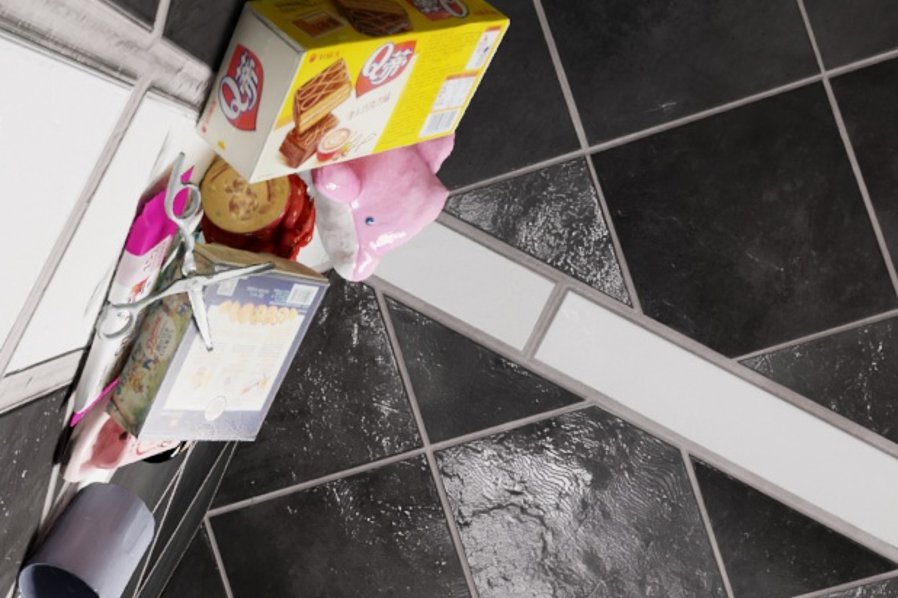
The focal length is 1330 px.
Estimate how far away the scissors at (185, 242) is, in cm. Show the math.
Edges: (183, 157), (98, 336)
Actual span parallel to the image plane ~ 13.2 cm
Span in the image = sqrt((183 - 98)**2 + (336 - 157)**2) = 198 px
Depth = focal length * actual span / span in the image = 1330 * 13.2 / 198 = 88.7 cm
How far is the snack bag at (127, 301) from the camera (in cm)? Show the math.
Edges: (184, 168), (66, 424)
Actual span parallel to the image plane ~ 19.6 cm
Span in the image = sqrt((184 - 66)**2 + (424 - 168)**2) = 282 px
Depth = focal length * actual span / span in the image = 1330 * 19.6 / 282 = 92.4 cm
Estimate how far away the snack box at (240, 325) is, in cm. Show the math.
Edges: (243, 250), (149, 444)
Actual span parallel to the image plane ~ 16.1 cm
Span in the image = sqrt((243 - 149)**2 + (444 - 250)**2) = 216 px
Depth = focal length * actual span / span in the image = 1330 * 16.1 / 216 = 99.1 cm
